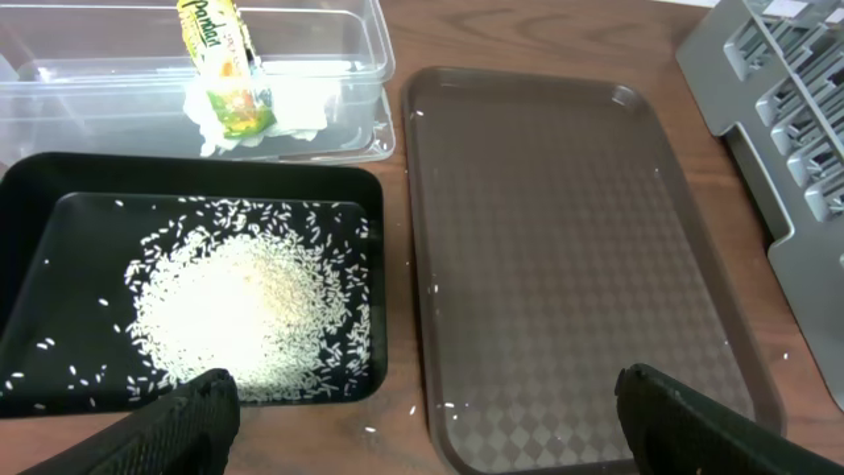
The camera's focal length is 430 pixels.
* **the brown tray at (575, 289) left-right relation to gripper:** right
* **tool tip to the black tray at (69, 239):** 36.0 centimetres
* **jaw tips to the brown tray at (575, 289) forward along the gripper's axis:** 25.5 centimetres
